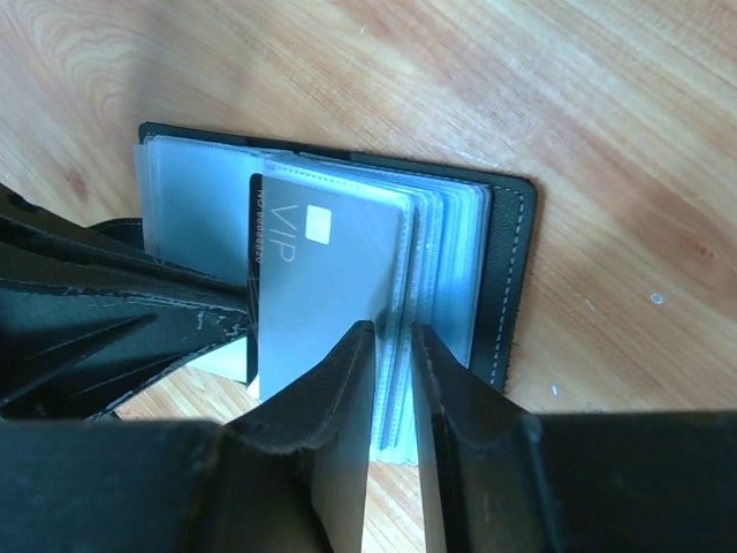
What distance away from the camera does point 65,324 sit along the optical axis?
15.6 cm

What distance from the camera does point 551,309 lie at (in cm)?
13.6

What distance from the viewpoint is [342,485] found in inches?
3.45

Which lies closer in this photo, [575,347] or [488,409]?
[488,409]

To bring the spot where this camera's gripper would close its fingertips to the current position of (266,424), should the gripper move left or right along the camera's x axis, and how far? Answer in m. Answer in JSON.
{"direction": "left", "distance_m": 0.018}

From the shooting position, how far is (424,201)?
0.13 metres

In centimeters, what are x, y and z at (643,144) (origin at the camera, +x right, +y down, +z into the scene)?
(6.5, -3.1, 11.2)

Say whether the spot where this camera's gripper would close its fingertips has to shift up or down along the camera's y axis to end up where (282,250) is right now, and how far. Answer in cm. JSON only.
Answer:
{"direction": "up", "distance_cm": 2.6}

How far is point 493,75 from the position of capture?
126mm

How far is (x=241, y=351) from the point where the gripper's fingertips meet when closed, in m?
0.07

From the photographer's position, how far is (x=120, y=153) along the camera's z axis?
0.715 ft

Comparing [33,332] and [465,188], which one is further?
[33,332]

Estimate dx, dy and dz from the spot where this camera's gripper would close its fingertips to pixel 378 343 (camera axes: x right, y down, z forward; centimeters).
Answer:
(0.0, 0.4, 0.4)

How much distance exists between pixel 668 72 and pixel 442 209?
0.06m

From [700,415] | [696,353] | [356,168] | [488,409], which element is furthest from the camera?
[356,168]

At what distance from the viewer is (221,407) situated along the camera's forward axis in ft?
0.77

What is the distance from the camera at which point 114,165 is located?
22.3cm

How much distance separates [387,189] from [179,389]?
171 millimetres

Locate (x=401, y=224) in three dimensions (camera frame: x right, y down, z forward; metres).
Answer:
(0.009, -0.015, 0.137)

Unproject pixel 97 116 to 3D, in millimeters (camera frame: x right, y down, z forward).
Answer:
(-117, -69, 219)

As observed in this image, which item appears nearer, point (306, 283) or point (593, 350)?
point (593, 350)

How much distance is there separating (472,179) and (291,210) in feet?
0.19

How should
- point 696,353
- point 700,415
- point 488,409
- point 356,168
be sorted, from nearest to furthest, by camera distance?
point 700,415
point 488,409
point 696,353
point 356,168

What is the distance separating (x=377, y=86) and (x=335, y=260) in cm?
5.3

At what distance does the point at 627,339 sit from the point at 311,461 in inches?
4.02

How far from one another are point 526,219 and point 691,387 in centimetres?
6.1

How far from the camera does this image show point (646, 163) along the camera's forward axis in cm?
11.3
